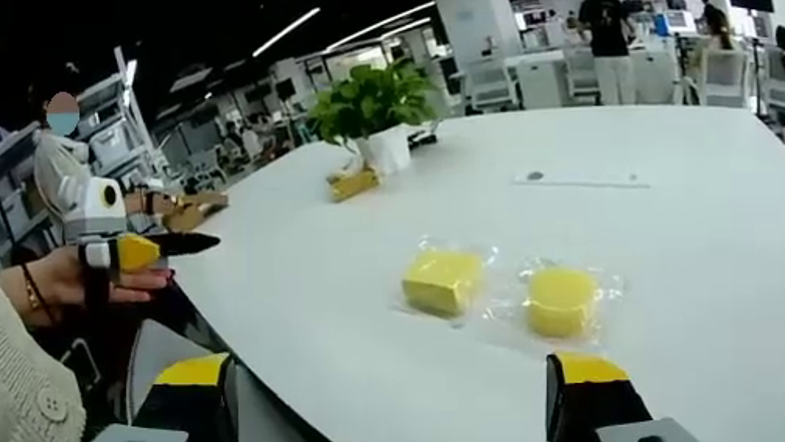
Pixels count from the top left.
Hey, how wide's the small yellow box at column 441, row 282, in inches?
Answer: 3.7 inches
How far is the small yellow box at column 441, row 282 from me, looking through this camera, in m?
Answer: 0.393 metres
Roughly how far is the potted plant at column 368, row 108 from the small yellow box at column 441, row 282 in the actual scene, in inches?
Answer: 20.5 inches
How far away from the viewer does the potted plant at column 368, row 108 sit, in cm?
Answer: 76.7 centimetres
